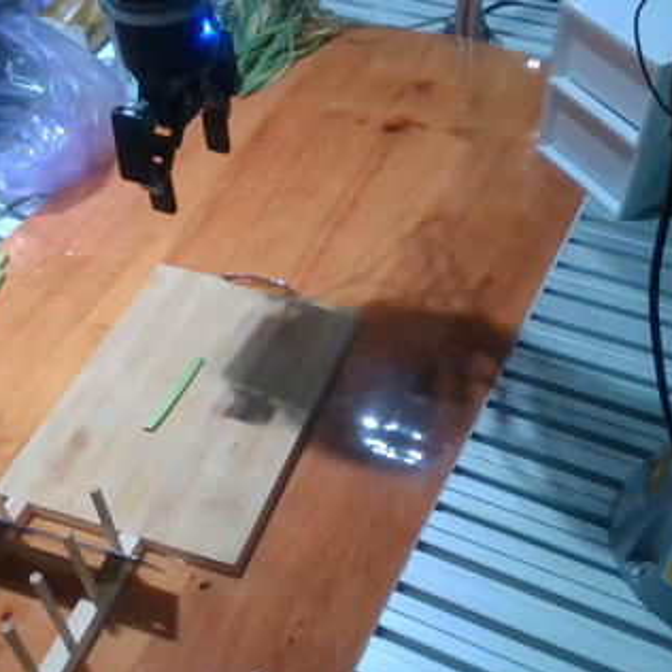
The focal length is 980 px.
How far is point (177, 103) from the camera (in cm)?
76.0
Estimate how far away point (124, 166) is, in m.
0.759
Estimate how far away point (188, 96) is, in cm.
75.8
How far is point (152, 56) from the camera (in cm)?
71.6
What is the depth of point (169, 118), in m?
0.759
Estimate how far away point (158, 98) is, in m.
0.741
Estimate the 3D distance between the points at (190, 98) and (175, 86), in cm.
1.5
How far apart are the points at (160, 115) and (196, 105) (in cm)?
4.8
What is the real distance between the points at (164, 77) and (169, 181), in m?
0.088
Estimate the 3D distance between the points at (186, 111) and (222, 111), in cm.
7.4
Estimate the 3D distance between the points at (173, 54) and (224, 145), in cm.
14.9
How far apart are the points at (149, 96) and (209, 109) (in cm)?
10.1
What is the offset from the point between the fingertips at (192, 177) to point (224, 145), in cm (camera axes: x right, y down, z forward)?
2.6, -3.2, 1.7
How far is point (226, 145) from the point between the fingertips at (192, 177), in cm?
4.5
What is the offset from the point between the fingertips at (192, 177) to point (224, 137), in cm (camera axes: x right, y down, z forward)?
2.7, -3.7, 1.0
